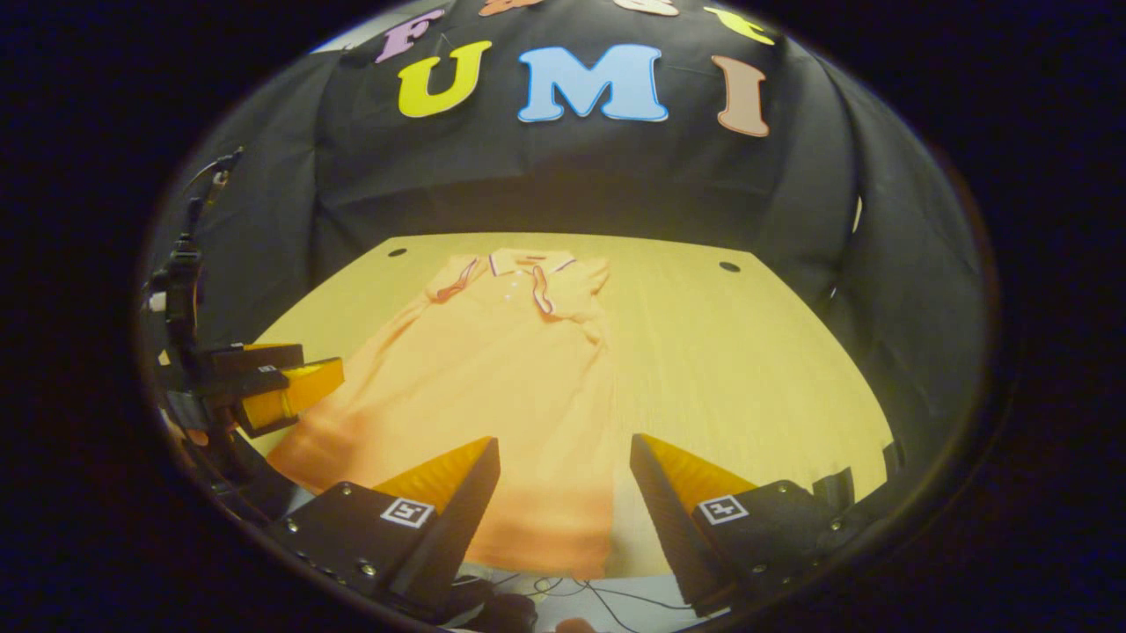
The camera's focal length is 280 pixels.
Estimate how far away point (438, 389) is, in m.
0.290
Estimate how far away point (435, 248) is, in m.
0.653
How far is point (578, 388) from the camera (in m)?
0.303
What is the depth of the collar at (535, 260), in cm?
57.6
